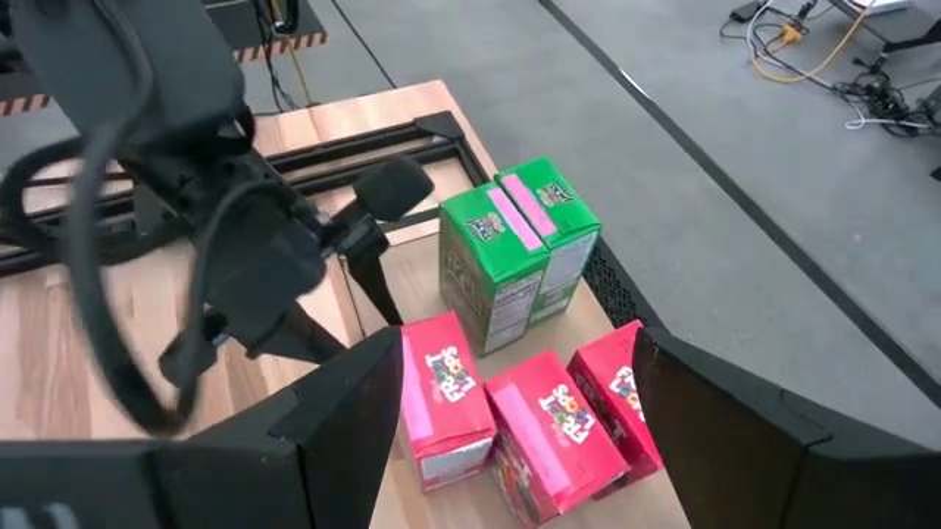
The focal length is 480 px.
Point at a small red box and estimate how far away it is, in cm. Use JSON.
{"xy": [603, 360], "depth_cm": 25.5}
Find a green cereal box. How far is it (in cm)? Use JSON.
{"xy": [491, 254], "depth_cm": 29.0}
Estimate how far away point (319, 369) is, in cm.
8.1
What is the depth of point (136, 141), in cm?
17.4
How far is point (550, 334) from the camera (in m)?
0.397
